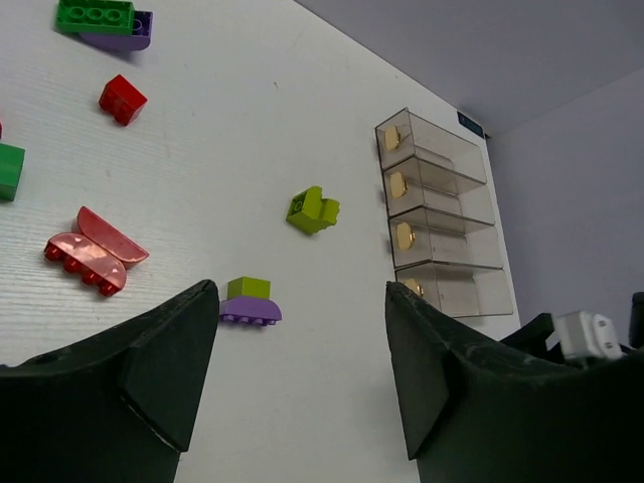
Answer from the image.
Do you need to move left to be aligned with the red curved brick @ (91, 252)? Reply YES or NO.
YES
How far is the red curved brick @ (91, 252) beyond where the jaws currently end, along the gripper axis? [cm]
around 10.8 cm
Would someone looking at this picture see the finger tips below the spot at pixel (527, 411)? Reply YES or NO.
NO
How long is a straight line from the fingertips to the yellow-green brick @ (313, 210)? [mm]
around 321 mm
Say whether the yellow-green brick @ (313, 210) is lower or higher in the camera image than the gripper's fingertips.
higher
